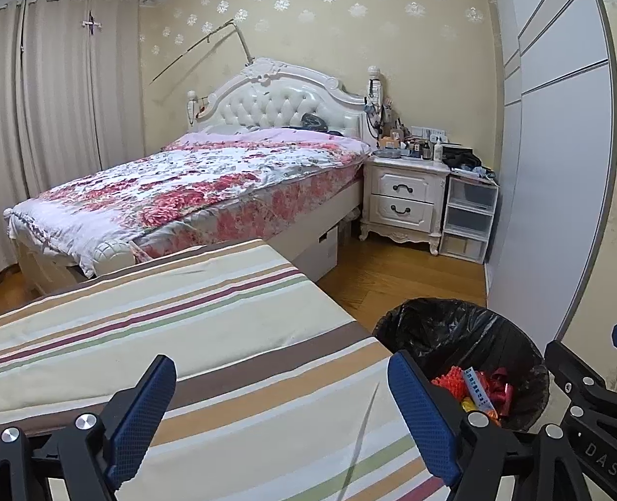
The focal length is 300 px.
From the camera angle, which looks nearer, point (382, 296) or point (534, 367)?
point (534, 367)

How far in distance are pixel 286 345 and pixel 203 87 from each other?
10.029 ft

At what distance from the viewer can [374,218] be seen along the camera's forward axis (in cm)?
193.2

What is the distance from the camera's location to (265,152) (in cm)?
157.5

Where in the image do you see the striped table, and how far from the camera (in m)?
(177, 332), 0.301 m

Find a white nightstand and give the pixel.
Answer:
(404, 198)

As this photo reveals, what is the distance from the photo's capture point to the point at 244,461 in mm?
174

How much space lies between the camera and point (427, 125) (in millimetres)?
1938

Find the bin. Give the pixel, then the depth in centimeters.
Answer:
[459, 332], 43.3 centimeters

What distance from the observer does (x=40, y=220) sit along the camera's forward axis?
30.23 inches

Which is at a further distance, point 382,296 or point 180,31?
point 180,31

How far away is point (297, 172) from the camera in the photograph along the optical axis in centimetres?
120.5

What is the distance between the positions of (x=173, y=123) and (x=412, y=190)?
259.7cm

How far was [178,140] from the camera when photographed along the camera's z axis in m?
2.364

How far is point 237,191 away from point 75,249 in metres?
0.513

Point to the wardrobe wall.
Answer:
[558,168]

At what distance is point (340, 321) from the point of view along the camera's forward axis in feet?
1.036

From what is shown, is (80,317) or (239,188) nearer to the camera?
(80,317)

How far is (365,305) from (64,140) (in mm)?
2865

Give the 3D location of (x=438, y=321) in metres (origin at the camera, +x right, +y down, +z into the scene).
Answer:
(0.218, 0.113, 0.461)

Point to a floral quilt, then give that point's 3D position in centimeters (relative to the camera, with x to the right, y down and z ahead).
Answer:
(198,189), at (-32.8, -19.0, 85.9)

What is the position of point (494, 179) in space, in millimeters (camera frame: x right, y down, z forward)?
(1188, -471, 1632)
